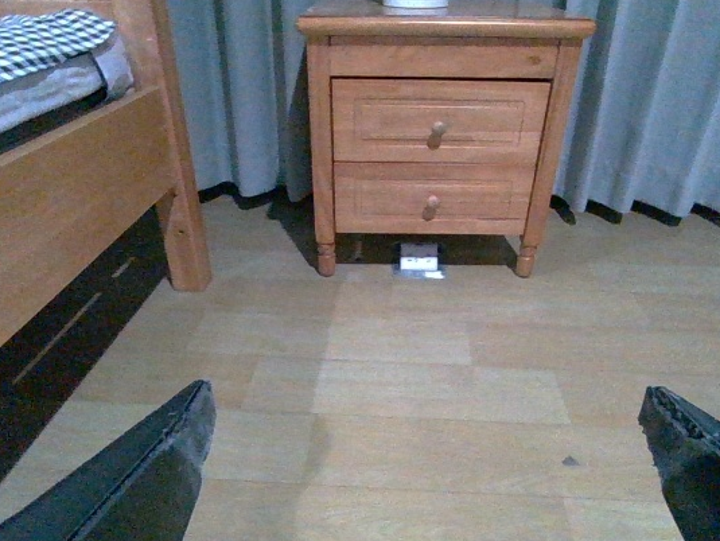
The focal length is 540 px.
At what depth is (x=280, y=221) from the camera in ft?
4.510

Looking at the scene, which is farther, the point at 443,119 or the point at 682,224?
the point at 682,224

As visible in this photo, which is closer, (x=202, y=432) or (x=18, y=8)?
(x=202, y=432)

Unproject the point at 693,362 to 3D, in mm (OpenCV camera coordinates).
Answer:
(568, 157, 883)

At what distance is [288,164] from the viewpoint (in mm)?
1306

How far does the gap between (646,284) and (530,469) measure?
1.944ft

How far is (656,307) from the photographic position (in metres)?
1.025

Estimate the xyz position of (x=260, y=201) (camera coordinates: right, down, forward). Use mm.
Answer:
(-269, -187, 1477)

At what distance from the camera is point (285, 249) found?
49.21 inches

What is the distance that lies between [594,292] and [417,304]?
1.197ft

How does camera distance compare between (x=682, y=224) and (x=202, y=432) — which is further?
(x=682, y=224)

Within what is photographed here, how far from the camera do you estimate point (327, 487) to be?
0.681 m

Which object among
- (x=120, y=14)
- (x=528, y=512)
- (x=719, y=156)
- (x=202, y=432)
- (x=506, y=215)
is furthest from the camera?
(x=719, y=156)

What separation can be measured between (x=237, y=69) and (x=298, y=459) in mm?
836

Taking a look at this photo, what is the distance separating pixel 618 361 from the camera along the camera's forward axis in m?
0.888

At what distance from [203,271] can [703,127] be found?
3.667 feet

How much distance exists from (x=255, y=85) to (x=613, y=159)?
843mm

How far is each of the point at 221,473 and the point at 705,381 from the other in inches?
30.12

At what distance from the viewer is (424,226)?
3.407 ft

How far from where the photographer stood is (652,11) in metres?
1.064

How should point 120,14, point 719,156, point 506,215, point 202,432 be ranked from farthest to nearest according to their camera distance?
point 719,156 → point 506,215 → point 120,14 → point 202,432

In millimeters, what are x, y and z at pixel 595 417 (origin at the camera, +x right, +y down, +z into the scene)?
(351, 220, 778)

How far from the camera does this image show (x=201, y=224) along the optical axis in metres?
1.044
